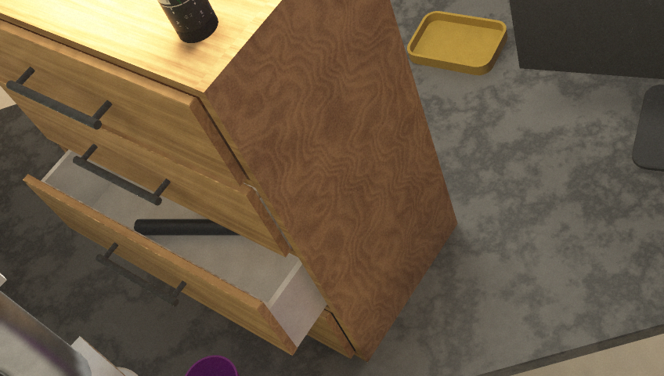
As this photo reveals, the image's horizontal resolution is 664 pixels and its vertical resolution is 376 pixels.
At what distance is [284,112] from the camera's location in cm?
89.2

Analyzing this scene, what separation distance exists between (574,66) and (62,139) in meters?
0.777

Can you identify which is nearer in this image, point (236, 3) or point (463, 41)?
point (236, 3)

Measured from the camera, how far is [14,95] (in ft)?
3.846

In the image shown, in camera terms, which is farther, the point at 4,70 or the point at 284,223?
the point at 4,70

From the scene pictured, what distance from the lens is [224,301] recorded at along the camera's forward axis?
1.098 meters

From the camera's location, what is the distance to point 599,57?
1268 mm

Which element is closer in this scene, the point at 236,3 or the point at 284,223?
the point at 236,3

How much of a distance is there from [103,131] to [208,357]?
1.291ft

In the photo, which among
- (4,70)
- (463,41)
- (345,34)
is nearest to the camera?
(345,34)

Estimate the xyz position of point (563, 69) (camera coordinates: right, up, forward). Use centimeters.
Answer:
(36.1, 18.5, 131.6)

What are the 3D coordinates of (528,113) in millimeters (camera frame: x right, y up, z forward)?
(338, 127, 1448)

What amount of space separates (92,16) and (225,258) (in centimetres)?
45.7

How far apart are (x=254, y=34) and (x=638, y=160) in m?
0.763

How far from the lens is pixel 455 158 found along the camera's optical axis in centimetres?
143.8

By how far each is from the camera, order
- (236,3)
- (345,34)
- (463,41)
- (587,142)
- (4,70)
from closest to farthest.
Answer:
(236,3)
(345,34)
(4,70)
(587,142)
(463,41)

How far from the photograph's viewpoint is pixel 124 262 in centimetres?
151.3

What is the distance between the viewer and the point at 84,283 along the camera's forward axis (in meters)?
1.511

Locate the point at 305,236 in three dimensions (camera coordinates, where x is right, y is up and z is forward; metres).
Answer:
(-0.031, -0.058, 1.009)

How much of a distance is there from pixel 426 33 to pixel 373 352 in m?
0.658

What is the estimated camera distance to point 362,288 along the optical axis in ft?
3.846

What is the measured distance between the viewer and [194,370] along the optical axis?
4.118 feet

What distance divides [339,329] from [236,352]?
22.3 cm
